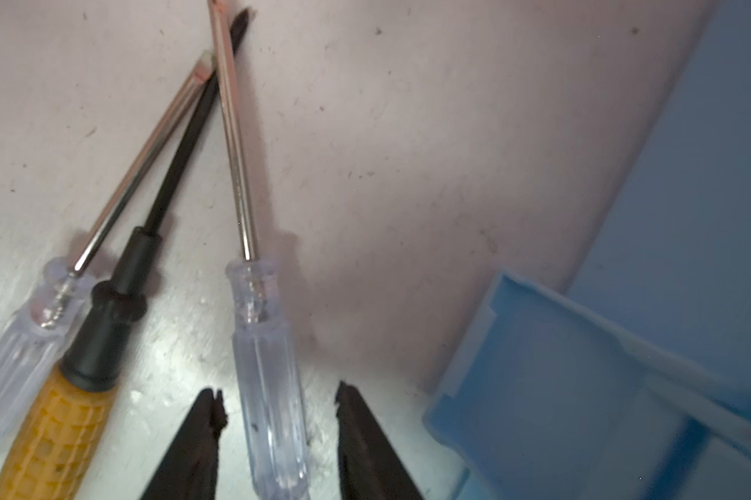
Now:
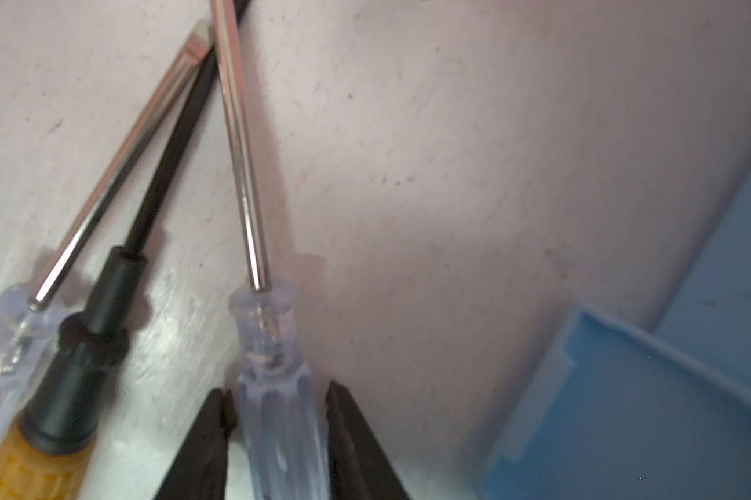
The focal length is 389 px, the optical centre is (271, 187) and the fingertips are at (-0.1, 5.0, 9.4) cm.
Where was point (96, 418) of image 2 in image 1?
[120, 365]
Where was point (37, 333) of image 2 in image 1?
[76, 294]
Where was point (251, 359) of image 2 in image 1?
[243, 314]
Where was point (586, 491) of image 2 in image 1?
[503, 411]
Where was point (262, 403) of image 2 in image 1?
[250, 347]
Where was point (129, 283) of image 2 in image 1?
[147, 256]
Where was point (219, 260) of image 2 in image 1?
[218, 239]
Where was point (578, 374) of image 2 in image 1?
[499, 324]
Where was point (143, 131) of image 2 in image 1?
[160, 137]
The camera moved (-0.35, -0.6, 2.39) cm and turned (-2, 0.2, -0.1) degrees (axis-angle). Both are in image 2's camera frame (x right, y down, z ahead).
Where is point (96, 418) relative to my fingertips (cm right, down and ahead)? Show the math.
In image 1: (120, 365)
Lens distortion: small
Without the rotation = (120, 365) rotated by (2, -0.2, 0.1) degrees = (120, 349)
Shift in y = 349 - 418 = -69 px
Pixels from centre = 349 - 187 = 162 px
Depth = (focal length * move down - pixels from centre * move ahead) / shift = (389 * (-0.6) - 162 * 2.39) / (-69) = (-233.4 - 387.18) / (-69) = -620.58 / (-69) = 9.0 cm
Right of the camera ≈ -4.0 cm
Down from the camera ≈ 5.0 cm
Offset = (right, down, depth) - fingertips = (-4.0, 5.0, 9.0) - (-0.1, 5.0, 9.4) = (-3.9, 0.0, -0.4) cm
Is that point where the fingertips would close? maybe
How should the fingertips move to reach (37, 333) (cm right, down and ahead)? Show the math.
In image 1: (76, 294)
Lens distortion: small
Without the rotation = (76, 294) rotated by (2, -0.2, 0.1) degrees = (76, 279)
Shift in y = 279 - 333 = -54 px
Pixels from centre = 279 - 187 = 92 px
Depth = (focal length * move down - pixels from centre * move ahead) / shift = (389 * (-0.6) - 92 * 2.39) / (-54) = (-233.4 - 219.88) / (-54) = -453.28 / (-54) = 8.4 cm
Right of the camera ≈ -5.0 cm
Down from the camera ≈ 3.0 cm
Offset = (right, down, depth) - fingertips = (-5.0, 3.0, 8.4) - (-0.1, 5.0, 9.4) = (-4.9, -2.0, -1.0) cm
Is that point where the fingertips would close? no
